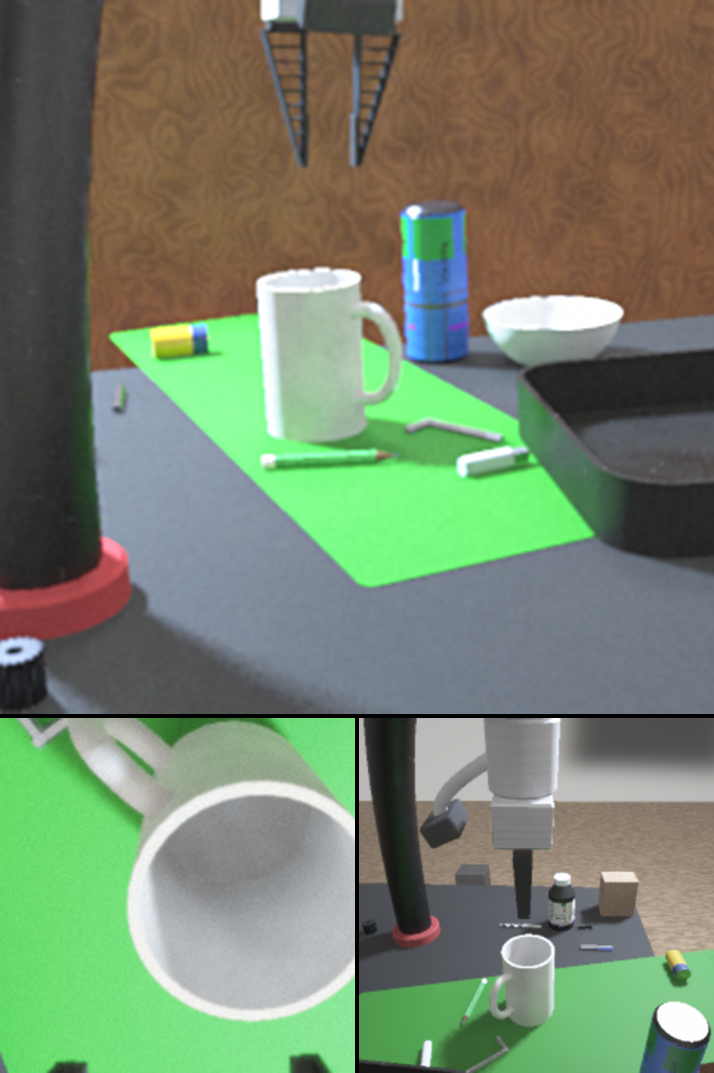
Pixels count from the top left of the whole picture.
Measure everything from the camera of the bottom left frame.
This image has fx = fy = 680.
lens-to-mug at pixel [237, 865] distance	294 millimetres.
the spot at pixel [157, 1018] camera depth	328 millimetres.
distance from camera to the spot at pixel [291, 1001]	200 millimetres.
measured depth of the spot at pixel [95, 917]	309 millimetres.
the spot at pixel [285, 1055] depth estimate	337 millimetres.
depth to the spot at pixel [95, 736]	192 millimetres.
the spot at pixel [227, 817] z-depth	286 millimetres.
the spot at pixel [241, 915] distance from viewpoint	264 millimetres.
